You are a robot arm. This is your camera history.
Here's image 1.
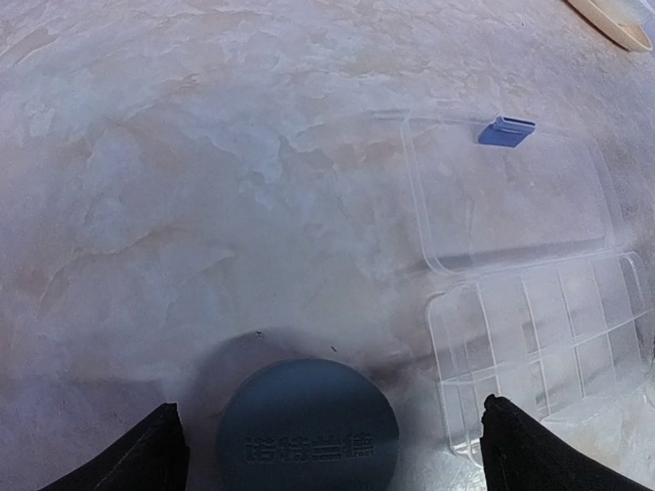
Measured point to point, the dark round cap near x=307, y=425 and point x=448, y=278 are 8cm apart.
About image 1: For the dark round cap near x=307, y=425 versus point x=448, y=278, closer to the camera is the dark round cap near x=307, y=425.
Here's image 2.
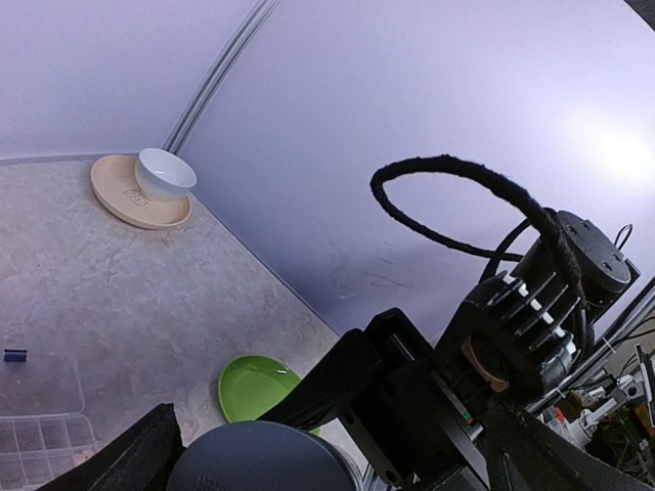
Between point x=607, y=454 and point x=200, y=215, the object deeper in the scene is point x=607, y=454.
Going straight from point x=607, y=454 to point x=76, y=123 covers 469cm.
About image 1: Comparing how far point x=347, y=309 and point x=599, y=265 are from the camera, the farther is point x=599, y=265.
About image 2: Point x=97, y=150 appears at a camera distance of 61cm.
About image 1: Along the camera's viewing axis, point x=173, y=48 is 15cm out.
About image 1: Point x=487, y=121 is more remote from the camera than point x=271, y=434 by 9cm.
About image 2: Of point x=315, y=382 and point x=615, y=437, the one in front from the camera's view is point x=315, y=382.
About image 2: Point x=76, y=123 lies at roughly 52cm from the camera.
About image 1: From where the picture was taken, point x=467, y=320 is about 13cm away.
